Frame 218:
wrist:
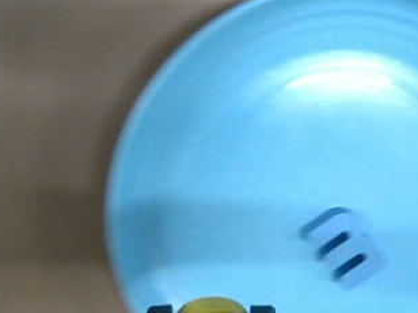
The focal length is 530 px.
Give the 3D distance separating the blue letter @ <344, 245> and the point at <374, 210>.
21 millimetres
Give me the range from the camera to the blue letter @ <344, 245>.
233 millimetres
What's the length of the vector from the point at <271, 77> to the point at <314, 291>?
102 millimetres
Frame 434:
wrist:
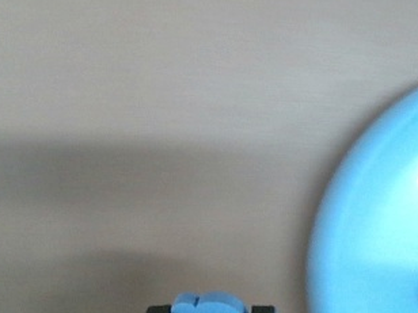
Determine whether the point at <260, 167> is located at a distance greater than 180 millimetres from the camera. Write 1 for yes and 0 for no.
1
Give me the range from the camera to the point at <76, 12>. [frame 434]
249 millimetres
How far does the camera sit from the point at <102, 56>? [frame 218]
217 millimetres
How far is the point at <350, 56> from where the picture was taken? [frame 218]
213 millimetres
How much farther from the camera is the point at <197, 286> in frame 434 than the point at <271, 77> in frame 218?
38 millimetres
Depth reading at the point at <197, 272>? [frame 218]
237 millimetres
